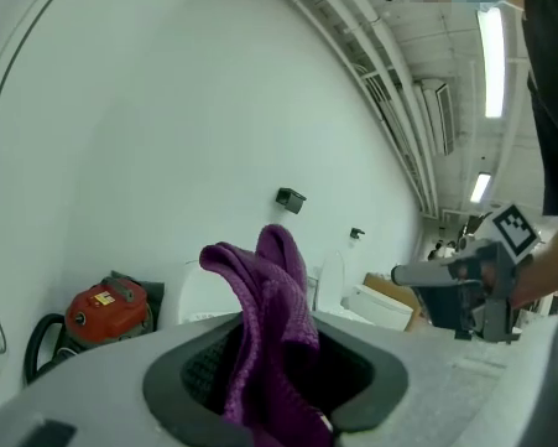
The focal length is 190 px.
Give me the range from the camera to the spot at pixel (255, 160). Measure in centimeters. About 110.5 centimeters from the camera.
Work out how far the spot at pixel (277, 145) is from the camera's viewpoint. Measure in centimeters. Estimated at 118.9 centimeters.
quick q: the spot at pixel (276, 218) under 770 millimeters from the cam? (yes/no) no
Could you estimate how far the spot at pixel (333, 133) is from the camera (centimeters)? 153.6 centimeters or so.
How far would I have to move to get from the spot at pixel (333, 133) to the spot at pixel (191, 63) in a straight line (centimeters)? Straight line: 123.3 centimeters.
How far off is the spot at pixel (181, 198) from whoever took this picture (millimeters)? I'd estimate 871 millimeters.
